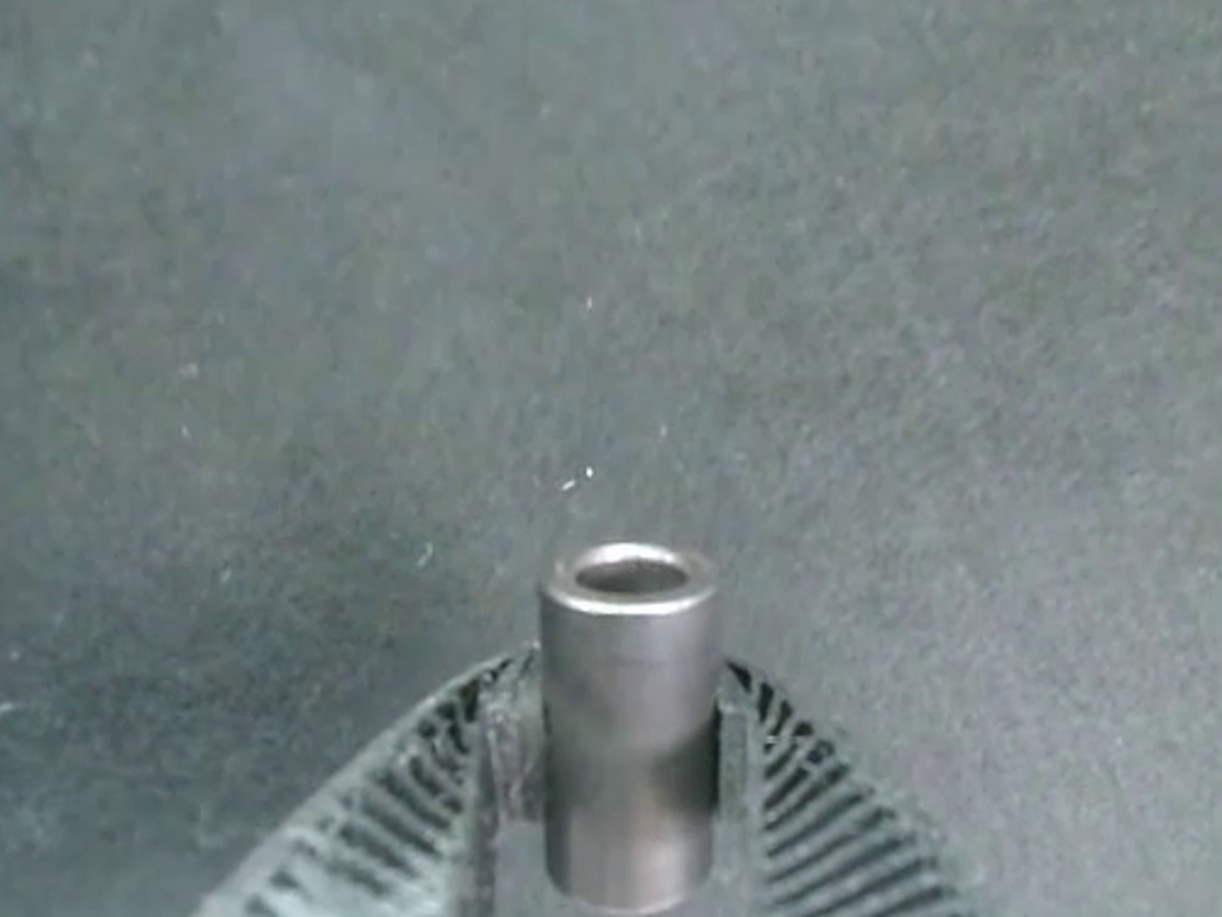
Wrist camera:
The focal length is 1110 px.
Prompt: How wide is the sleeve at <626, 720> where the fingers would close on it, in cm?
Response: I'd estimate 1.8 centimeters.

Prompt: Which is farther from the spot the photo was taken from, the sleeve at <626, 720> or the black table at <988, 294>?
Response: The black table sits farther back.

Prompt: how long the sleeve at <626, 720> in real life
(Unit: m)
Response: Approximately 0.041 meters.

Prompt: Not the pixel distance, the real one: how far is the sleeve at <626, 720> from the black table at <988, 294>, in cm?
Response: About 10.7 centimeters, straight-line.

